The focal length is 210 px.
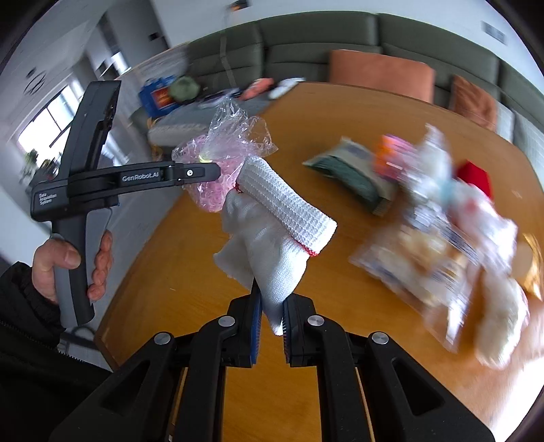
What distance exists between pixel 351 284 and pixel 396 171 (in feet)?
0.425

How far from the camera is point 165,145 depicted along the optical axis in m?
1.288

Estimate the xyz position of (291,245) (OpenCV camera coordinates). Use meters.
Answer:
(0.008, 0.007, 0.090)

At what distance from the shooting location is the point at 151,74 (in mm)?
1188

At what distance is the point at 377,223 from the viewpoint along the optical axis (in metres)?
0.212

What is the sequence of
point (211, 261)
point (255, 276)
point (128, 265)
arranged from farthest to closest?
1. point (128, 265)
2. point (211, 261)
3. point (255, 276)

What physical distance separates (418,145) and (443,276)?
263mm

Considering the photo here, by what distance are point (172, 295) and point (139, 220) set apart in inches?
56.80

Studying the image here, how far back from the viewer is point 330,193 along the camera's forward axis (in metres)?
0.247

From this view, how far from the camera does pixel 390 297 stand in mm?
168

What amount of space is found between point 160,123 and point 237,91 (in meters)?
0.615

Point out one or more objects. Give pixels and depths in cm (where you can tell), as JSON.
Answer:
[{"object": "orange-and-purple block", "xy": [391, 153], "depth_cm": 18.5}, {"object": "green snack packet", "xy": [350, 173], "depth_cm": 22.2}, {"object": "green sofa", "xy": [306, 41]}, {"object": "desk", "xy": [204, 272], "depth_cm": 22.0}, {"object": "white knitted glove", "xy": [272, 238], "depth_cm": 9.4}]

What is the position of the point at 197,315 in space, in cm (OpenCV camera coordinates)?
(-7.9, 8.9, 19.4)

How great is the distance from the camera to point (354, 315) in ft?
0.549

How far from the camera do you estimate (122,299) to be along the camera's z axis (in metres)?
0.220

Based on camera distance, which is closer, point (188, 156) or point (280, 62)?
point (188, 156)

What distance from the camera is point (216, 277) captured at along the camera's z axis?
0.703 ft

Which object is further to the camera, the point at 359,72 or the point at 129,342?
the point at 359,72
